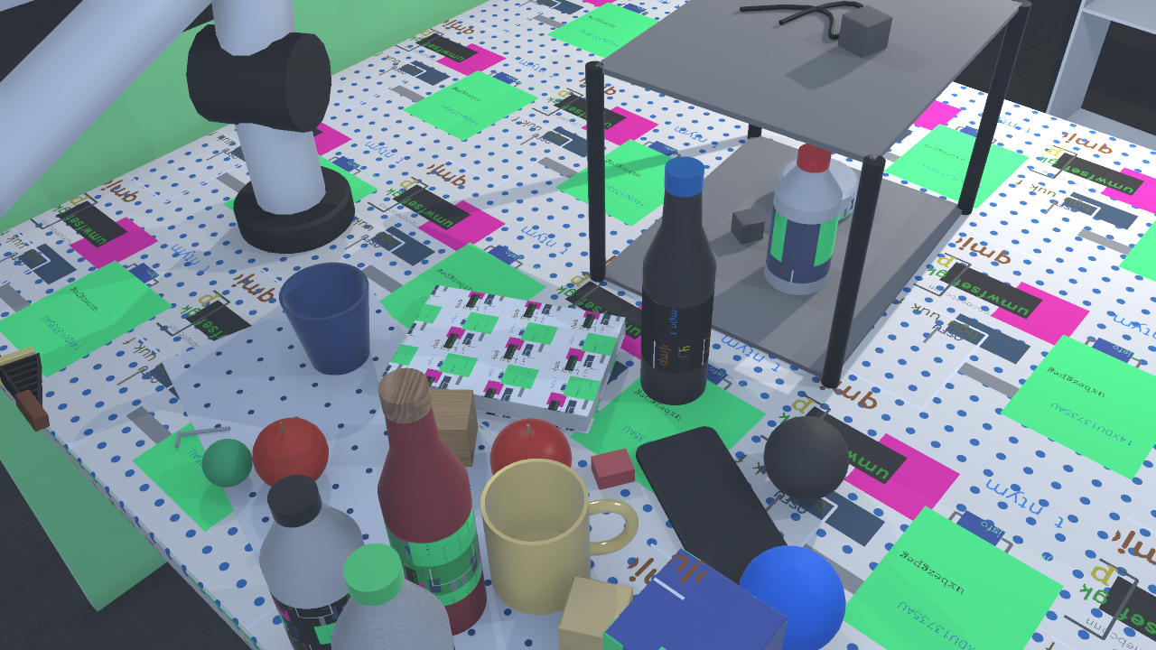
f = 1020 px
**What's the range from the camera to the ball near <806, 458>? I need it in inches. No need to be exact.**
31 in

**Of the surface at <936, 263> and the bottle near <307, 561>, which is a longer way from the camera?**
the surface at <936, 263>

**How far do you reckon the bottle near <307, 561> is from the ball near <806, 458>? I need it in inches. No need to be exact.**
15 in

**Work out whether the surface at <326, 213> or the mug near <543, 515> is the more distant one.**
the surface at <326, 213>

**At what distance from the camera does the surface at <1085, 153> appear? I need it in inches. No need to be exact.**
47 in

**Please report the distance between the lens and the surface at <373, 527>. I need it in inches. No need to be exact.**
32 in

